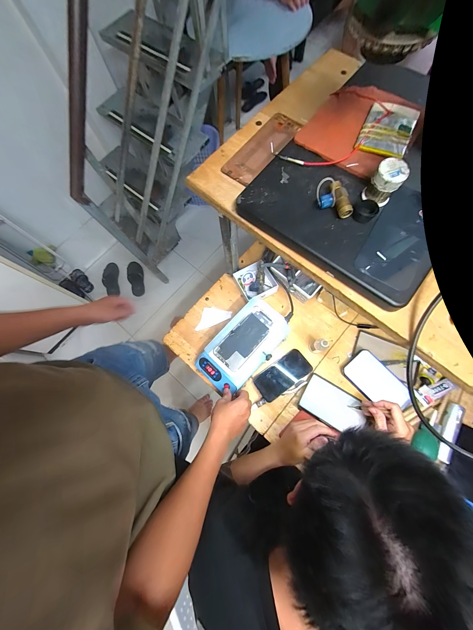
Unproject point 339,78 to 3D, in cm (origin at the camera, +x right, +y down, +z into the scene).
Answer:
(17.9, -41.0, 39.9)

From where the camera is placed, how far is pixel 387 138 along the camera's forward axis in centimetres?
31.2

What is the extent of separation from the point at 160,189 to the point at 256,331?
3.527 ft

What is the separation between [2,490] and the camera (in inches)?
7.16

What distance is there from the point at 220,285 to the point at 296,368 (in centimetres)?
34.2

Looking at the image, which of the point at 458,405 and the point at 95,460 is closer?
the point at 95,460

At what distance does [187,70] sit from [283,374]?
3.968ft

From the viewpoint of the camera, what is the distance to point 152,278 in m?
1.55

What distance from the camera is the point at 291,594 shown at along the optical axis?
29.8 centimetres

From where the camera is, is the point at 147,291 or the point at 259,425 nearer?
the point at 259,425

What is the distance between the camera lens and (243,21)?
41.11 inches

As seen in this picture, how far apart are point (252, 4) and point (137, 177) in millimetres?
892

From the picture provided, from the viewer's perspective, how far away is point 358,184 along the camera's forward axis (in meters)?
0.31

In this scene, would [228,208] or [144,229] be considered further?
[144,229]

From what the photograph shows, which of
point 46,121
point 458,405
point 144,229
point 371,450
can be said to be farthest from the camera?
point 46,121

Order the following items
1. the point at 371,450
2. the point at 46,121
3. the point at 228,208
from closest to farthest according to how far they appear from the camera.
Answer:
the point at 371,450
the point at 228,208
the point at 46,121

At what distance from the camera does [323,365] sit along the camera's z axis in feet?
2.15

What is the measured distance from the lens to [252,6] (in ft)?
3.25

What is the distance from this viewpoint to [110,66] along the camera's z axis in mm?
1151

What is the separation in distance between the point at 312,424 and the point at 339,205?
47.4cm

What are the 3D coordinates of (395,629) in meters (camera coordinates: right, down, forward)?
(0.137, 0.272, 0.199)

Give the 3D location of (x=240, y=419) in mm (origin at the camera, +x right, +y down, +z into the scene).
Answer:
(10, 229, 502)

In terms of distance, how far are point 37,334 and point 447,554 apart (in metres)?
0.65
